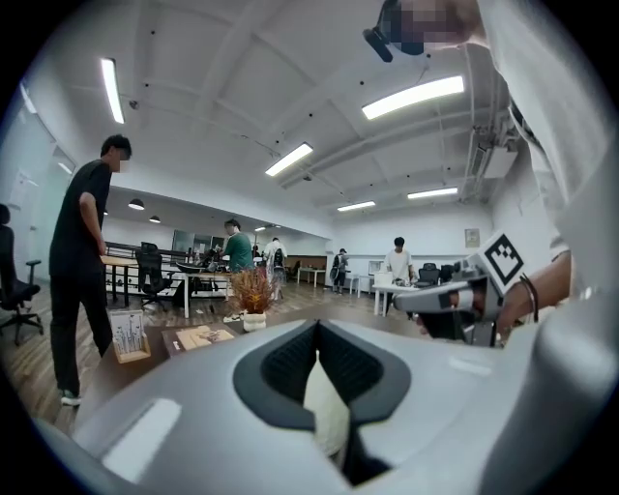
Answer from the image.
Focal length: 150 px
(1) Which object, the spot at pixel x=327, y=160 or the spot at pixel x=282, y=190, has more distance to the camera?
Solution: the spot at pixel x=282, y=190
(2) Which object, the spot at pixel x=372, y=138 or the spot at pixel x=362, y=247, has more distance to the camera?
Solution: the spot at pixel x=362, y=247
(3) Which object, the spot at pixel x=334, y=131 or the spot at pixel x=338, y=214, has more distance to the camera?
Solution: the spot at pixel x=338, y=214
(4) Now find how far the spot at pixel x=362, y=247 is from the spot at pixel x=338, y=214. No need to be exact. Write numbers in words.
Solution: six feet
